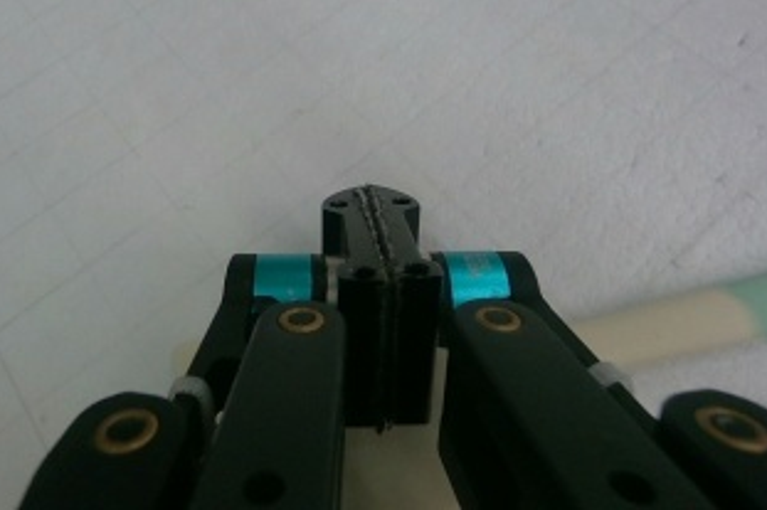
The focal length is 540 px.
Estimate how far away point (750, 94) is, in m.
0.121
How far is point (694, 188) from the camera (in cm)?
11.2
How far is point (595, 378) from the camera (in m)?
0.064
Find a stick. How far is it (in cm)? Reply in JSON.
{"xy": [723, 306], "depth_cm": 10.0}
